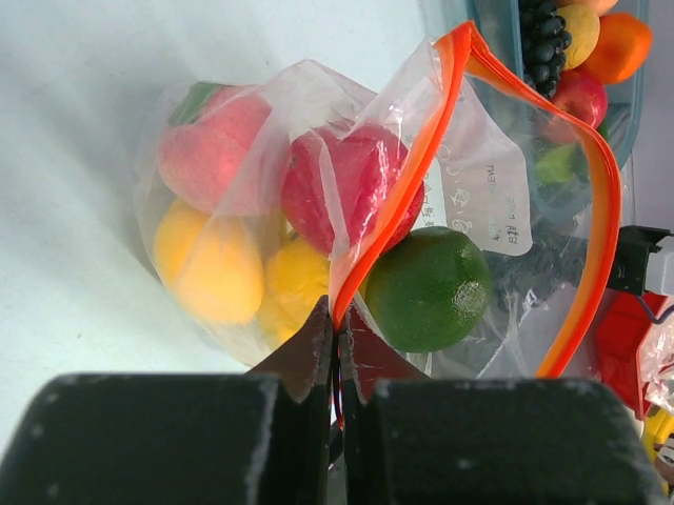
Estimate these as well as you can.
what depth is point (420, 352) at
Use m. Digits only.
0.243

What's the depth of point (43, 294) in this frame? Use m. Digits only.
0.246

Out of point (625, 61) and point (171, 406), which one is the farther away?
point (625, 61)

